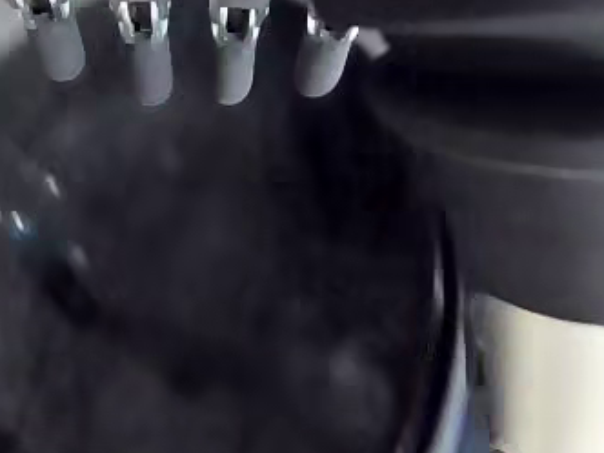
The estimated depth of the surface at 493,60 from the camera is 6.4 cm.
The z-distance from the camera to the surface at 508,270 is 8.6 cm.
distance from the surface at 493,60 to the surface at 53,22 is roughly 12.1 cm
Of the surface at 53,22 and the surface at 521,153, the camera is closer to the surface at 521,153.
